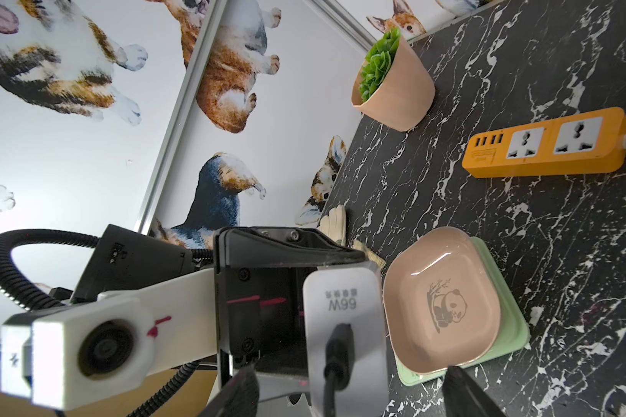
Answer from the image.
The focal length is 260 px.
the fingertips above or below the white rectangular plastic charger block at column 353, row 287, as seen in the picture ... Below.
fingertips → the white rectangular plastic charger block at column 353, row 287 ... 33 mm.
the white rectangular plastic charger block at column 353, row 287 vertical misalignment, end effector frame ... Up: 32 mm.
